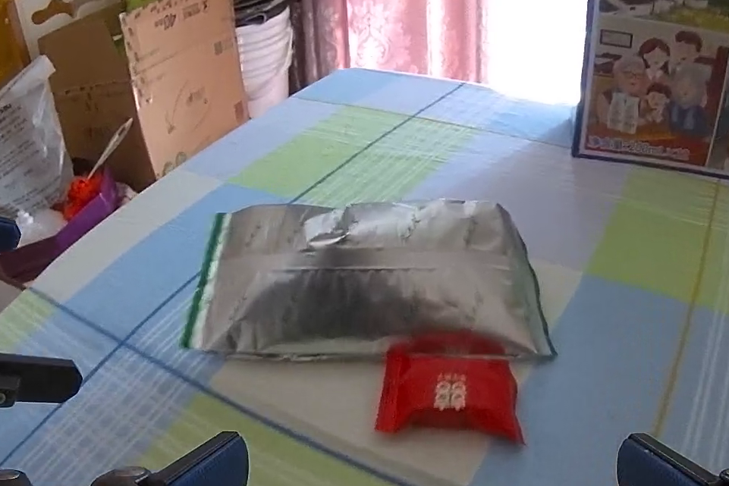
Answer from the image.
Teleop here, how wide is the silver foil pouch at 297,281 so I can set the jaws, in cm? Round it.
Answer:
8cm
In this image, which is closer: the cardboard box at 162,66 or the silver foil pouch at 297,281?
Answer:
the silver foil pouch
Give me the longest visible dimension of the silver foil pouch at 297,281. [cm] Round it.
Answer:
19cm
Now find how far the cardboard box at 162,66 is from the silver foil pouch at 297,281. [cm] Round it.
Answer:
96cm
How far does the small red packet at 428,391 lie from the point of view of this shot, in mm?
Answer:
252mm
